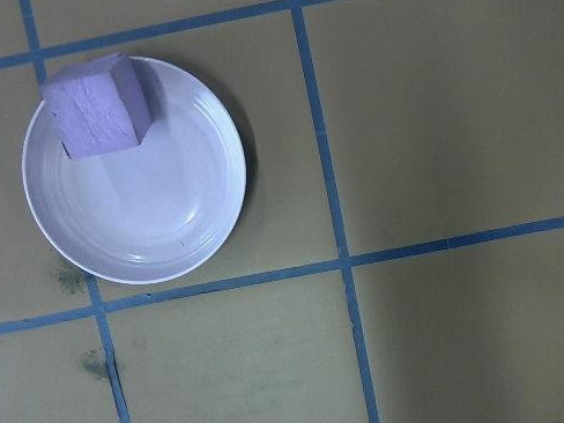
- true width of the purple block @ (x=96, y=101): 7 cm
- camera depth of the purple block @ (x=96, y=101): 42 cm
